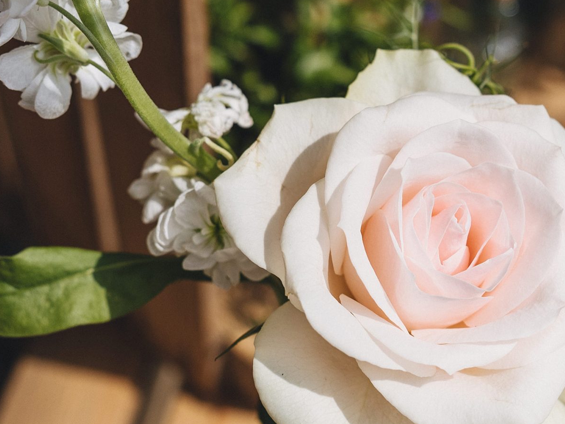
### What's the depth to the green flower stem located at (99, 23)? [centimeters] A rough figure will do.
about 29 cm

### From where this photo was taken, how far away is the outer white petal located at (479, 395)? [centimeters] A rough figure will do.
about 29 cm

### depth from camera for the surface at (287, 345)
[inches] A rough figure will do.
about 12 in

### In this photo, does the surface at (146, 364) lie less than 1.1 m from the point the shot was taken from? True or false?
true

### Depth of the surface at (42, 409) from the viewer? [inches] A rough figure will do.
about 24 in

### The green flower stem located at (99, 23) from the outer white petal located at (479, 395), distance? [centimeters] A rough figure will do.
about 12 cm

